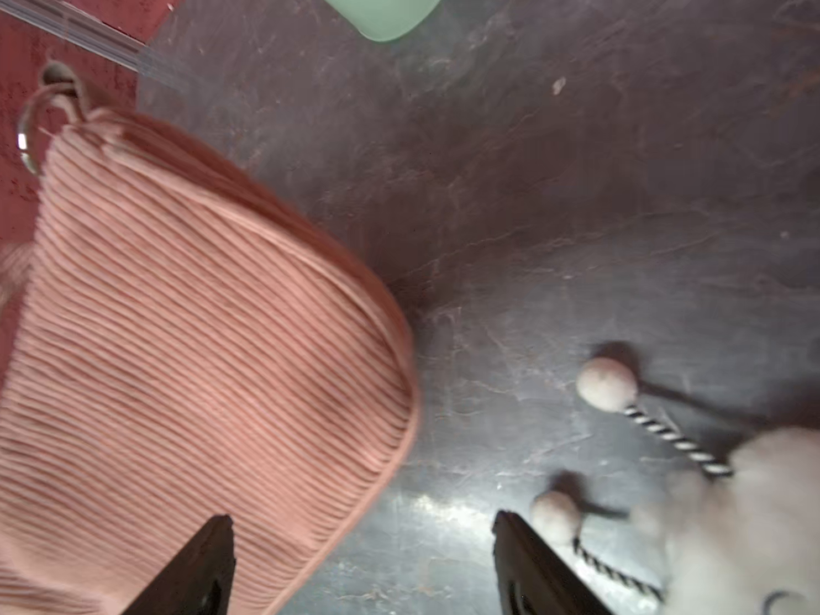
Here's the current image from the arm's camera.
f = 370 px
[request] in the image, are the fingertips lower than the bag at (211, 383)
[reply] Yes.
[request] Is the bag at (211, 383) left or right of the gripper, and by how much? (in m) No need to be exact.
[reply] Close to 0.05 metres to the left.
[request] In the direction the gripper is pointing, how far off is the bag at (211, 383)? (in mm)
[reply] 49 millimetres from the fingertips.
